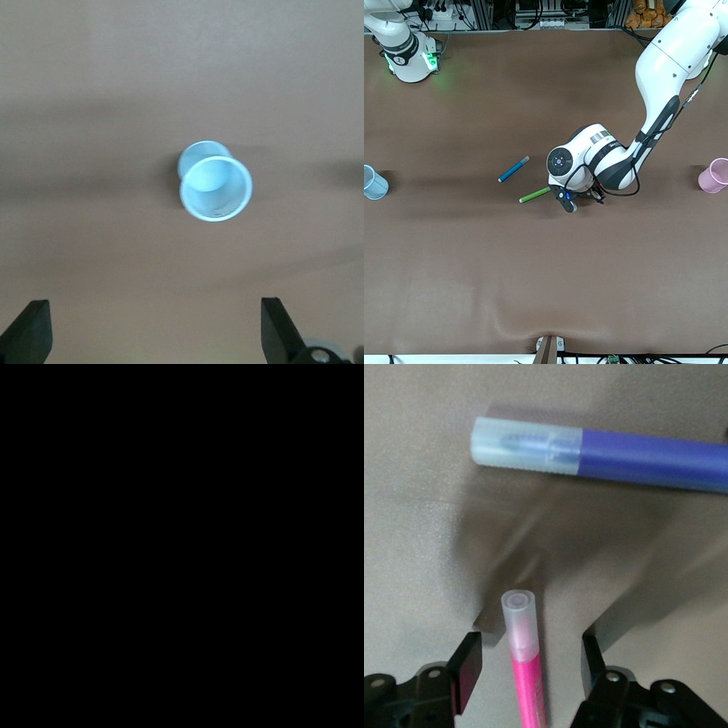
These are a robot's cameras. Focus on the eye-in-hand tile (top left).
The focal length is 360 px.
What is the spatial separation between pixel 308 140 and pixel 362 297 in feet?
1.047

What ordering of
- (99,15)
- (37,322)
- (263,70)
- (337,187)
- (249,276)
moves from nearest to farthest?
1. (37,322)
2. (99,15)
3. (263,70)
4. (337,187)
5. (249,276)

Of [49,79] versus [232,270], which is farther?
[232,270]

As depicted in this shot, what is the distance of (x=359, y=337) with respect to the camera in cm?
67.9

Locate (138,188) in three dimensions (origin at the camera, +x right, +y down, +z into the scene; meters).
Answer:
(-0.068, 0.009, 0.552)

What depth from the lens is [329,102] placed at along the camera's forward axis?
1.744 feet

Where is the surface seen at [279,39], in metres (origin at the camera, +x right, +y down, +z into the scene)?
(0.137, -0.200, 0.498)

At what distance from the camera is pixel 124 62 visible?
492mm

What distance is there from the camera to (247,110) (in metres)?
0.527

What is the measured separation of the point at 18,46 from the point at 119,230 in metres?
0.304

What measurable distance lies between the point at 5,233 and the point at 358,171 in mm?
568

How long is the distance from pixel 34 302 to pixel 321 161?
50.6cm

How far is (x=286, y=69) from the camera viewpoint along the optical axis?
512 millimetres

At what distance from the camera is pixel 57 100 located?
1.647 feet

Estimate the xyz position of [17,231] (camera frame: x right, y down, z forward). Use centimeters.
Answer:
(-25.9, 7.8, 55.9)

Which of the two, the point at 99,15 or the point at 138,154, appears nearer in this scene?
the point at 99,15

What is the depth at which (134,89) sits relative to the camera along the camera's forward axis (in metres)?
0.505

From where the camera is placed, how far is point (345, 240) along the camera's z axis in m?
0.609

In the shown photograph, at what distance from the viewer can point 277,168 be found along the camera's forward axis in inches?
22.00

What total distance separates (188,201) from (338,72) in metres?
0.293

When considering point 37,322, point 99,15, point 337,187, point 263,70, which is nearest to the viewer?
point 37,322

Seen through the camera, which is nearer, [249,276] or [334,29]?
[334,29]

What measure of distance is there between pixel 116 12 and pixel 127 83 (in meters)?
0.094
